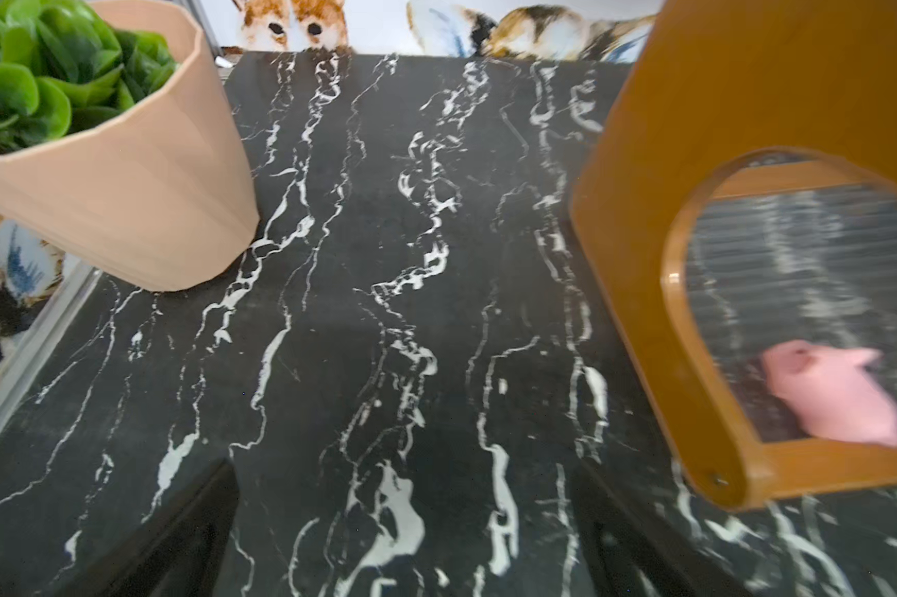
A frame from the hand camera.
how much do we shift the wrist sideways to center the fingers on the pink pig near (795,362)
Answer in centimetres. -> 19 cm right
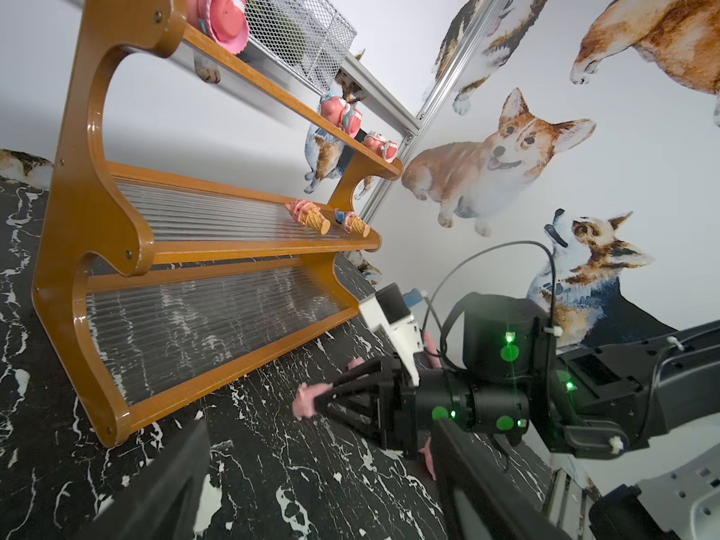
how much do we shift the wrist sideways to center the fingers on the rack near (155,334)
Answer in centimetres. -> 20 cm left
